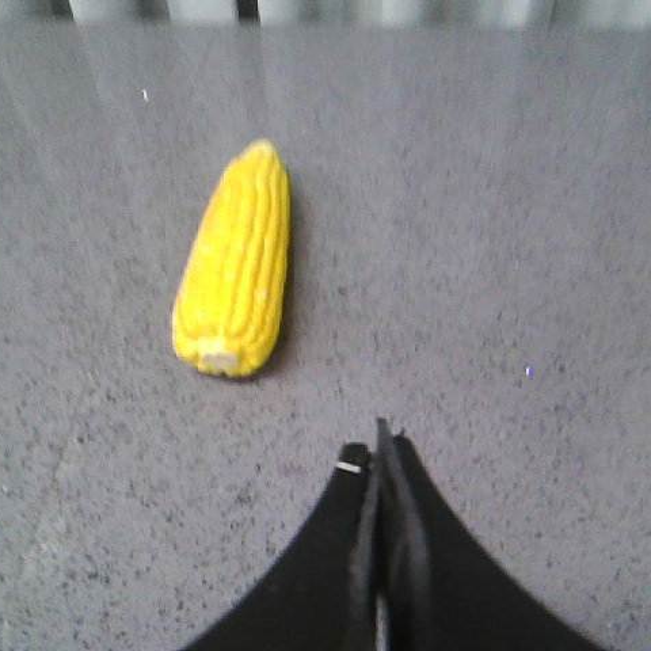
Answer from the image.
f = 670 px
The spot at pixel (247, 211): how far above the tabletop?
Relative to the tabletop, the height of the spot at pixel (247, 211) is 0.044 m.
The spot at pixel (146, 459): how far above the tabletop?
The spot at pixel (146, 459) is 0.000 m above the tabletop.
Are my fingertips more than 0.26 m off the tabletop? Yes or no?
No.
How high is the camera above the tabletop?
The camera is 0.267 m above the tabletop.
